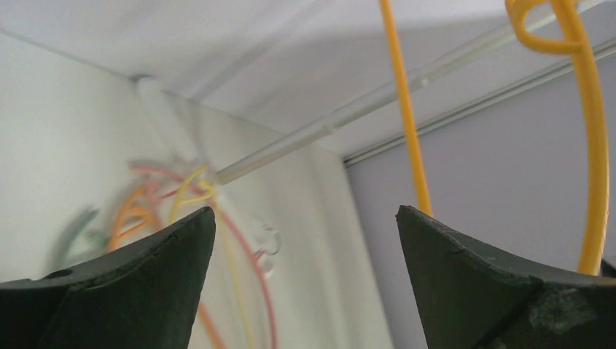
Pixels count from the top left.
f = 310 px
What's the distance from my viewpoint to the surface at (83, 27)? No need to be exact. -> Approximately 0.38 m.
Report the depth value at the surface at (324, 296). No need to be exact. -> 0.68 m or so.
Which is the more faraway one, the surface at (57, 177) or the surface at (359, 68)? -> That's the surface at (359, 68).
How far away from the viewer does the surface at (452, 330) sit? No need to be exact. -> It's about 0.09 m away.
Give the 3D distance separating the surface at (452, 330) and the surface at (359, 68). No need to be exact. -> Looks like 0.56 m.
